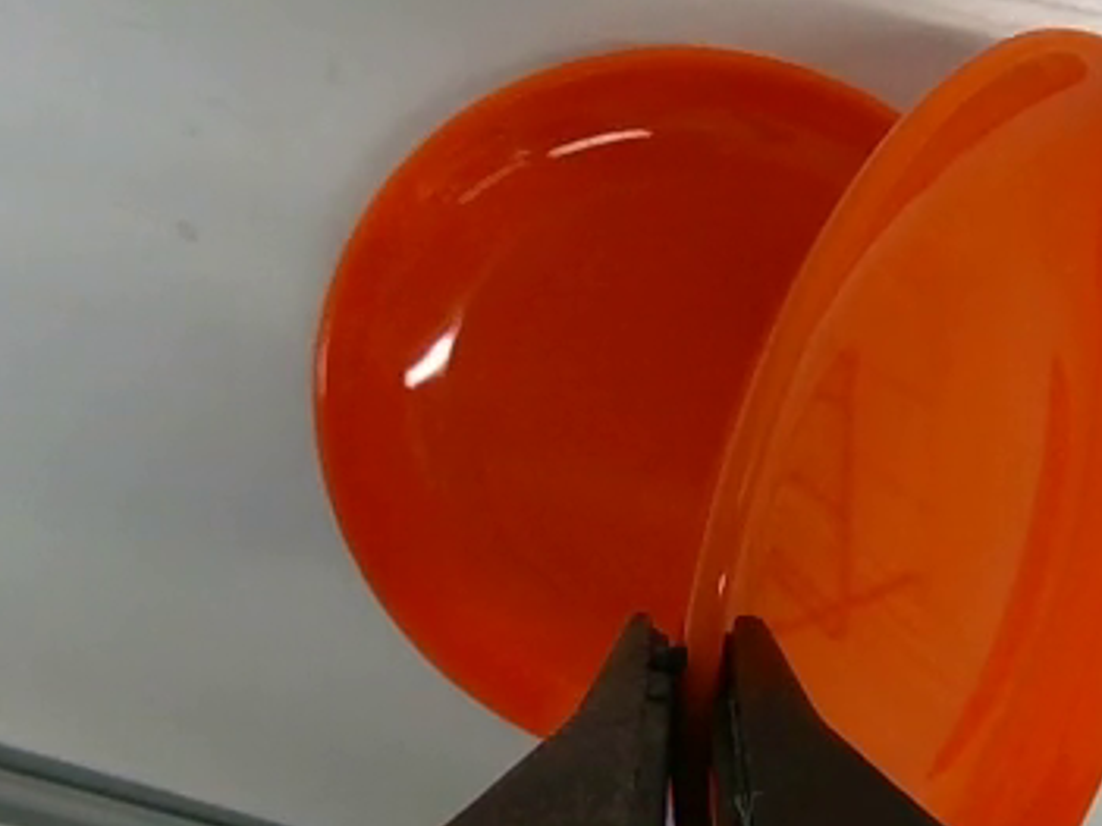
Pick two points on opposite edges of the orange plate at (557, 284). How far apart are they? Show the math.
Real size ≈ 13.2 cm
Edge pixels: (423, 647), (676, 49)
Size in the image = √((676 − 423)² + (647 − 49)²) = 649 px
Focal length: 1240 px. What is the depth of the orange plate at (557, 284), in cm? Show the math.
Depth = focal length × real size / size in the image = 1240 × 13.2 / 649 = 25.2 cm
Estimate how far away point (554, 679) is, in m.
0.26
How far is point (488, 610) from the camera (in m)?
0.26
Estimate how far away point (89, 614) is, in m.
0.29
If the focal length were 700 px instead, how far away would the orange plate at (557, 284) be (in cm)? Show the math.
Depth = focal length × real size / size in the image = 700 × 13.2 / 649 = 14.2 cm
